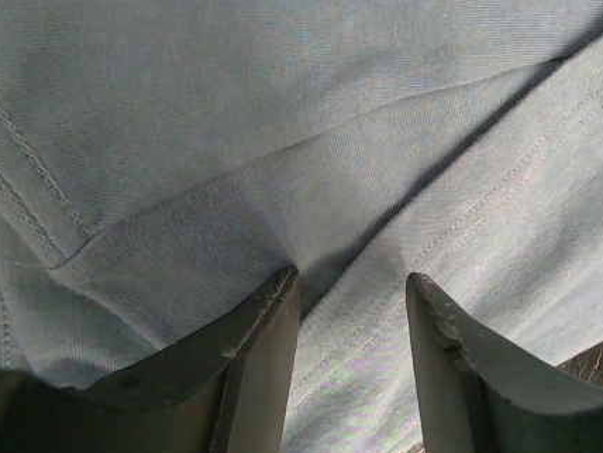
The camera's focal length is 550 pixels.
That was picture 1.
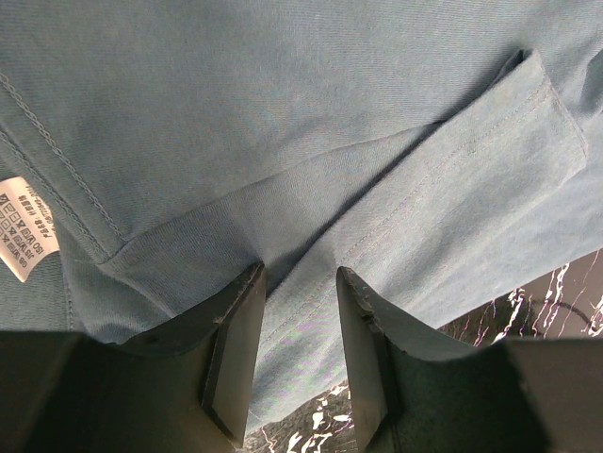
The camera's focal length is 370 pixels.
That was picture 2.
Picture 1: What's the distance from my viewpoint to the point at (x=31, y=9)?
The point at (x=31, y=9) sits about 10.6cm away.
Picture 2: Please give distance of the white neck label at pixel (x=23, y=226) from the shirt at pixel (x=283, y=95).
Close to 9.2cm.
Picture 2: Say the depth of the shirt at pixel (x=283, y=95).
Estimated at 12.6cm.
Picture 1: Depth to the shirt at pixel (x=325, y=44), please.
I'd say 12.6cm.
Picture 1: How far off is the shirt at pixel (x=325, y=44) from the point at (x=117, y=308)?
8.1cm or so.
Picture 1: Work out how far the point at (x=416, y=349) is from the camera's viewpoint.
It's 12.7cm away.
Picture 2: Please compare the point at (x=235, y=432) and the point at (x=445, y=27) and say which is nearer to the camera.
That's the point at (x=235, y=432).
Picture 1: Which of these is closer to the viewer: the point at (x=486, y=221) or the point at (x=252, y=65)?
That would be the point at (x=252, y=65).
